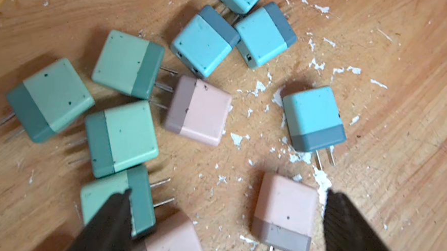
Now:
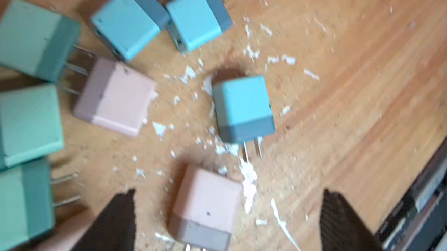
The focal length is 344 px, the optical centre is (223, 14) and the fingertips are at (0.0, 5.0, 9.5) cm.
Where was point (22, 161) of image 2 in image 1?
[126, 167]
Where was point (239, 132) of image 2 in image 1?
[310, 141]
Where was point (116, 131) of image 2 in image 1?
[200, 141]
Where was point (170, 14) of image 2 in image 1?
[239, 34]
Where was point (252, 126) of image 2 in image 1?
[322, 135]
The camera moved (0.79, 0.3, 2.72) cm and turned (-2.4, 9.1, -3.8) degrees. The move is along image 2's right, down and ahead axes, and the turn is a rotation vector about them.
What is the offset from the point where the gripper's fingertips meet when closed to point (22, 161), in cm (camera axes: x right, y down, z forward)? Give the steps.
Match in image 1: (126, 167)
Lens distortion: small
With the camera's turn undone = (126, 167) rotated by (2.4, -9.1, 3.8) degrees = (56, 150)
Disparity in x = 56 - 22 = 34 px
Pixels from centre = 56 - 223 = -167 px
Depth = (focal length × move right - pixels from centre × move ahead) / disparity = (344 × 0.79 - (-167) × 2.72) / 34 = (271.76 - (-454.24)) / 34 = 726 / 34 = 21.4 cm
Right of the camera ≈ -12.6 cm
Down from the camera ≈ 8.6 cm
From the fingertips = (right, down, depth) - fingertips = (-12.6, 8.6, 21.4) - (0.0, 5.0, 9.5) = (-12.6, 3.6, 11.9) cm
If I closed now, would that point be between the fingertips? no
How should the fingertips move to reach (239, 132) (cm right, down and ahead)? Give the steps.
Match in image 1: (310, 141)
Lens distortion: small
With the camera's turn undone = (310, 141) rotated by (2.4, -9.1, 3.8) degrees = (245, 125)
Disparity in y = 125 - 132 = -7 px, too small to triangulate
Estimated depth ≈ 26.4 cm
Right of the camera ≈ 1.2 cm
Down from the camera ≈ 8.5 cm
From the fingertips = (right, down, depth) - fingertips = (1.2, 8.5, 26.4) - (0.0, 5.0, 9.5) = (1.2, 3.5, 16.9) cm
If I closed now, would that point be between the fingertips? no
